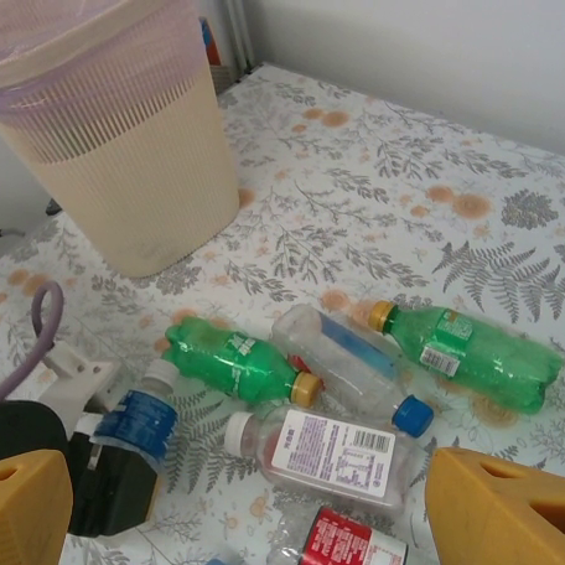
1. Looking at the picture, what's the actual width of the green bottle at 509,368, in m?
0.054 meters
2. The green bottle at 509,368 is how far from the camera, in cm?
39.3 centimeters
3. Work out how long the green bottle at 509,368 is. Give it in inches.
6.1 inches
